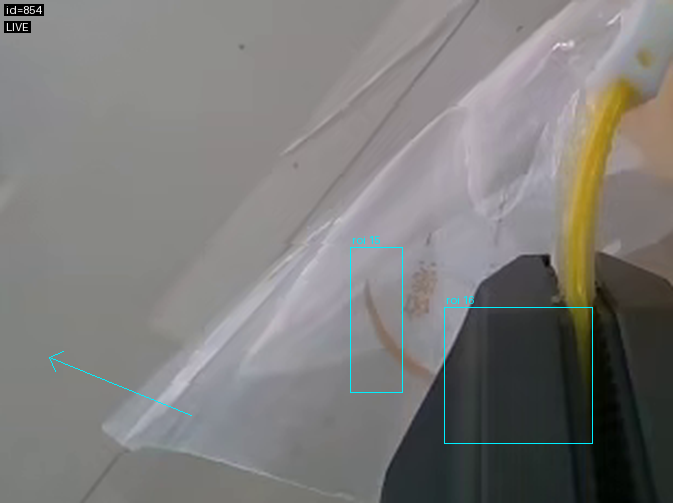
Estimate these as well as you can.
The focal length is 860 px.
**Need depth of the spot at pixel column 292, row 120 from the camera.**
11.4 in

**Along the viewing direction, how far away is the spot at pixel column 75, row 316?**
11.4 in

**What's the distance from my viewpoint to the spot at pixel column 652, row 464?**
2.4 in

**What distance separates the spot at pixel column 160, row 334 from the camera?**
10.4 in

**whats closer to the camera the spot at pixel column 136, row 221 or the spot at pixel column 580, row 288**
the spot at pixel column 580, row 288

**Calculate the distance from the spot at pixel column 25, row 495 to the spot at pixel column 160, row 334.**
2.2 in

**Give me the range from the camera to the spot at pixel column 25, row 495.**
10.1 in

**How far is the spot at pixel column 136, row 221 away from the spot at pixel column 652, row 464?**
10.2 in

